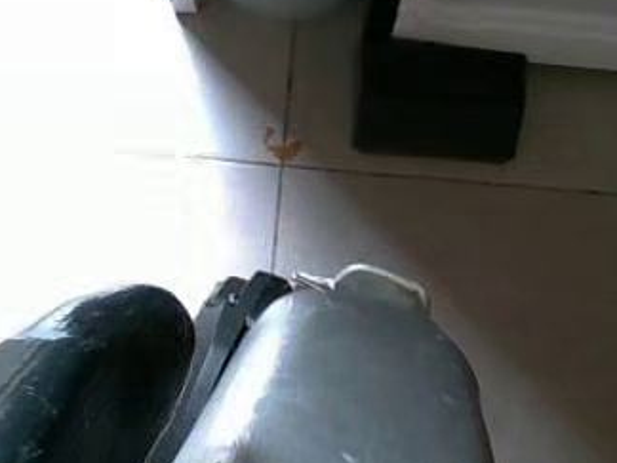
Q1. How much larger is the depth of point (x=248, y=168) than that of point (x=254, y=389)?
A1. 418 mm

Q2. Estimate how far from the lens point (x=273, y=450) is.
A2. 123 mm

Q3. I need to know which of point (x=269, y=206) and point (x=326, y=446) is farther from the camera.
A3. Point (x=269, y=206)

